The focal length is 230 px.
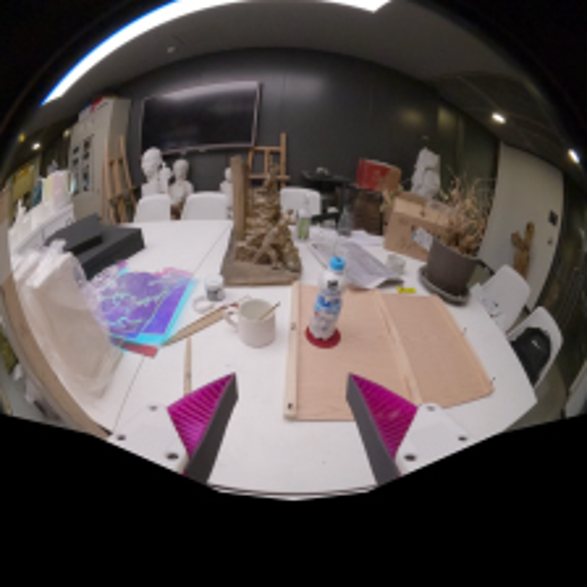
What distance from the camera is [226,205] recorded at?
156.6 cm

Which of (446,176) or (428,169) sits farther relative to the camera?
(446,176)

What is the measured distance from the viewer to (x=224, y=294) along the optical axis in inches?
25.78

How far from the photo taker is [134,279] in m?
0.629

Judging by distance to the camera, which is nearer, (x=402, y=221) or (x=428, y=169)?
(x=402, y=221)

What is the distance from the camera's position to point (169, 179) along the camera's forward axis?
2.208 meters

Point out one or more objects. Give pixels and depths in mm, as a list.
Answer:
- wooden board (394,355): 530 mm
- white table (276,433): 351 mm

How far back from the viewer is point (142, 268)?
0.761 metres

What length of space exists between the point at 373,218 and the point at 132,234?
7.389ft

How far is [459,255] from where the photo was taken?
66.9cm

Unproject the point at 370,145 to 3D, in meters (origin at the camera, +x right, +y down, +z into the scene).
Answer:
(0.899, -1.741, 2.193)

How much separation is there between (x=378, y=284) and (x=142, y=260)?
94.6 cm

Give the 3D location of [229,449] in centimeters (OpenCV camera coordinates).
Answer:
(-11.3, 27.0, 31.2)

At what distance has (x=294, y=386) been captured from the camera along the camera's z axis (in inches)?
16.43

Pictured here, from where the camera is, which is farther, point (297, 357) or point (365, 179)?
point (365, 179)

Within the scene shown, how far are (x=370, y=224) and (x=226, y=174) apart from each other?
166.1 cm

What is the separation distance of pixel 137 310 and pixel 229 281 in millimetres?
299

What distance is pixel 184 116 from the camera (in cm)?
177.3
